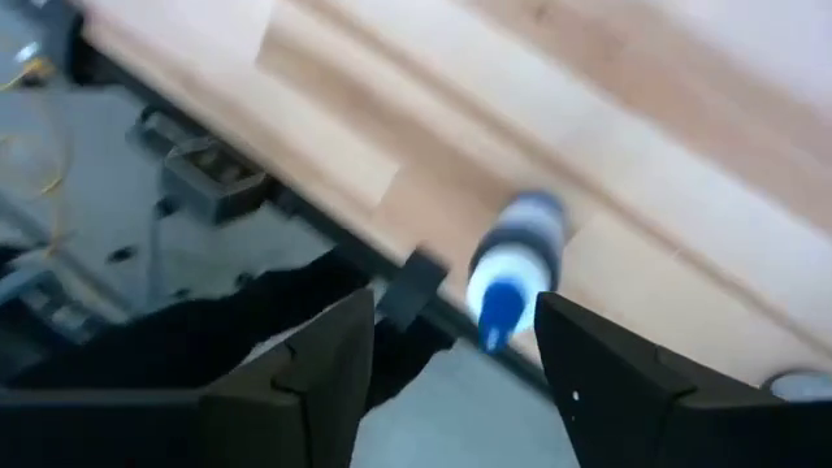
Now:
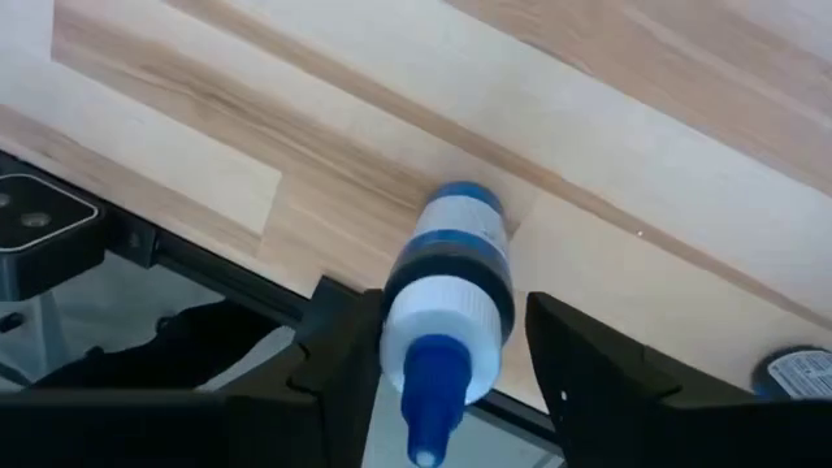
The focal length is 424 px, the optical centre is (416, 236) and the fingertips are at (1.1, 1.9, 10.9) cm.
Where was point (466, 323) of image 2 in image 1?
[526, 285]
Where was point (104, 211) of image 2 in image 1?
[266, 176]
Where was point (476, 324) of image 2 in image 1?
[532, 289]
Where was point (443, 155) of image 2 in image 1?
[527, 169]
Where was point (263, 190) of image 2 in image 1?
[383, 176]
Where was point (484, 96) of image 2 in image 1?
[566, 128]
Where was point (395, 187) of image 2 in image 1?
[485, 188]
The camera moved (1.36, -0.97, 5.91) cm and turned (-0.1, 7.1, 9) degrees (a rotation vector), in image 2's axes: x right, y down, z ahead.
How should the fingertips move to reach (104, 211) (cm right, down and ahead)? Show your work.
In image 1: (266, 176)
Lens distortion: small
With the camera's turn undone = (266, 176) rotated by (0.1, -7.1, -9) degrees = (196, 202)
Shift in x = 196 - 104 = 92 px
Pixels from centre = 196 - 416 = -220 px
Depth = (focal length · move right - pixels from centre · move ahead) / shift = (424 · 1.36 - (-220) · 5.91) / 92 = (576.64 - (-1300.2)) / 92 = 1876.84 / 92 = 20.4 cm
Right of the camera ≈ -15.2 cm
Down from the camera ≈ -1.2 cm
Offset = (right, down, depth) - fingertips = (-15.2, -1.2, 20.4) - (1.1, 1.9, 10.9) = (-16.3, -3.1, 9.5) cm
Is that point where the fingertips would close? no
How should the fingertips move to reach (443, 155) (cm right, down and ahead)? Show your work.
In image 1: (527, 169)
Lens distortion: small
With the camera's turn undone = (527, 169) rotated by (0.1, -7.1, -9) degrees = (461, 158)
Shift in x = 461 - 443 = 18 px
Pixels from centre = 461 - 416 = 45 px
Depth = (focal length · move right - pixels from centre · move ahead) / shift = (424 · 1.36 - 45 · 5.91) / 18 = (576.64 - 265.95) / 18 = 310.69 / 18 = 17.3 cm
Right of the camera = (x - centre x) · depth / focal length = (443 - 416) · 17.3 / 424 = 1.1 cm
Down from the camera = (y - centre y) · depth / focal length = (155 - 236) · 17.3 / 424 = -3.3 cm
Offset = (right, down, depth) - fingertips = (1.1, -3.3, 17.3) - (1.1, 1.9, 10.9) = (0.0, -5.2, 6.4) cm
Is that point where the fingertips would close? no
